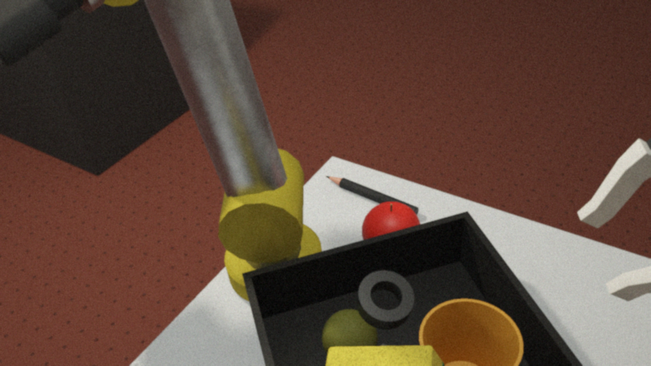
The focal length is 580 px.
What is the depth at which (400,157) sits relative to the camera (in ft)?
6.108

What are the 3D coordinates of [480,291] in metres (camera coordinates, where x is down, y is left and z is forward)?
(0.123, -0.175, 0.657)

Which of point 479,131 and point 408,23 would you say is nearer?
point 479,131

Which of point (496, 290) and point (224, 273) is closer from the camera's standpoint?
point (496, 290)

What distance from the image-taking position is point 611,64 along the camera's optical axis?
7.203 feet

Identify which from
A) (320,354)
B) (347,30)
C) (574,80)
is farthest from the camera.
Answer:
(347,30)

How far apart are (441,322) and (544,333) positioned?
0.306 ft

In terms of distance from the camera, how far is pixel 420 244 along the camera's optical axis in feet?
2.150

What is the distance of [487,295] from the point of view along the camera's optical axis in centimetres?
64.2

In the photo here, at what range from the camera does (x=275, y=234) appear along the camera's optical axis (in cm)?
60.6

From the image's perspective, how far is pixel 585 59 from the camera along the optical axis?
2.235 metres

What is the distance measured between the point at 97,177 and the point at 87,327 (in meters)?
0.619

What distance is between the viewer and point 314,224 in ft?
2.522

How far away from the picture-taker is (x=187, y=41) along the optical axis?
48.2cm

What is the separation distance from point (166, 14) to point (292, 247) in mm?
271

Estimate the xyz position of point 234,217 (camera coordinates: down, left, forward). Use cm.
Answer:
(3.5, 9.2, 59.0)

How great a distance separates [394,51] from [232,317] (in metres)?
1.924
